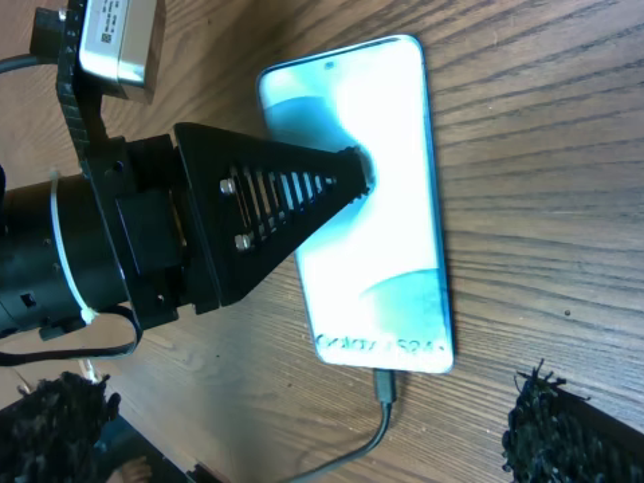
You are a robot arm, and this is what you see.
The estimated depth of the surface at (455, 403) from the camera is 9.1 inches.
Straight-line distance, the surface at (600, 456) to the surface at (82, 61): 7.2 inches.
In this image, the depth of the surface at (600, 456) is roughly 2.8 inches.
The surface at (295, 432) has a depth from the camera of 14.4 inches.
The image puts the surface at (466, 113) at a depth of 6.9 inches.
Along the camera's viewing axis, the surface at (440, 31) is 6.7 inches out.
